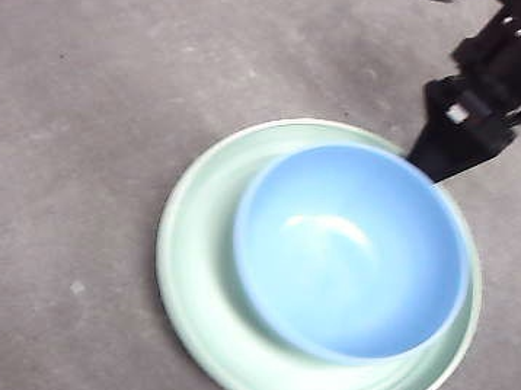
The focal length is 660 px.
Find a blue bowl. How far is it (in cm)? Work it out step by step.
Location: (352, 261)
Edge pixels: (321, 145), (377, 358)
Size in pixels = √((377 - 321)² + (358 - 145)²) = 220 px
Physical size ≈ 14.3 cm
Depth = focal length × physical size / size in pixels = 660 × 14.3 / 220 = 42.9 cm
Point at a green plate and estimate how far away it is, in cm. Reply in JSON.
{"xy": [297, 387], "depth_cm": 38.7}
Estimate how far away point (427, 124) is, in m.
0.448
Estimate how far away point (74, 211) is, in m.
0.455
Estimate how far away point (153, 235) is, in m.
0.455
